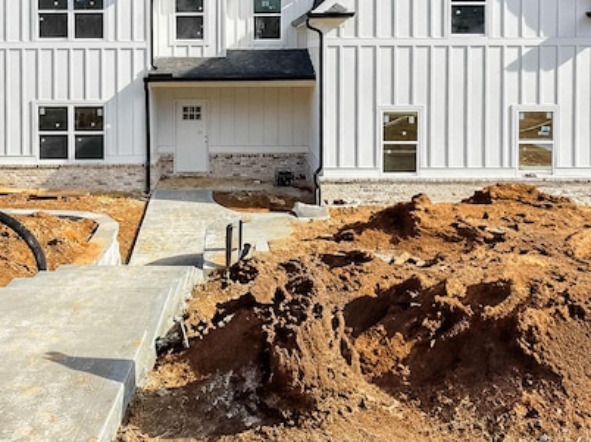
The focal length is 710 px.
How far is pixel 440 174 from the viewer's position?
15937 millimetres

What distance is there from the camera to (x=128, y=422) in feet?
14.6

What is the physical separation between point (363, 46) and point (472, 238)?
6.69 meters

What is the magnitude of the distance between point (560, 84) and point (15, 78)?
12.7 metres

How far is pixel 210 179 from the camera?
18.7 metres

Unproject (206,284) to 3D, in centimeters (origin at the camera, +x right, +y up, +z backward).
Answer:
(-107, -76, -848)

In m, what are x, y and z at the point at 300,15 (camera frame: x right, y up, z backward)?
(0.13, 5.55, -18.88)

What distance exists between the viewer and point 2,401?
13.9 ft

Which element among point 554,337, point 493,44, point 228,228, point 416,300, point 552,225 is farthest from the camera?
point 493,44

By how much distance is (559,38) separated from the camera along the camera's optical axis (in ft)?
51.9

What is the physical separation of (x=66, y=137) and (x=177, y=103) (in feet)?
10.2

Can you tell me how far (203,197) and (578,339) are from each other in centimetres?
1246

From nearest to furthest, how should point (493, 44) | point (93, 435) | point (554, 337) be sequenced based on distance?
point (93, 435)
point (554, 337)
point (493, 44)

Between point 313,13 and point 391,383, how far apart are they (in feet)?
37.3

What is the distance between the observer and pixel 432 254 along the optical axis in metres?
9.69

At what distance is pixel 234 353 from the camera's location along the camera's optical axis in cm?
520

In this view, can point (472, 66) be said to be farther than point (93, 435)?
Yes

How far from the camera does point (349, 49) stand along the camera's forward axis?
50.4 ft

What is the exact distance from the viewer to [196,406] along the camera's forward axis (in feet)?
15.5

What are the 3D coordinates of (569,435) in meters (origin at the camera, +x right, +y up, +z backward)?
(1.45, -1.14, -3.96)

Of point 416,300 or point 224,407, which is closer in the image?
point 224,407

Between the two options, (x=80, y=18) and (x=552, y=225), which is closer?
(x=552, y=225)

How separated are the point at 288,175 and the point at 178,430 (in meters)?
14.5
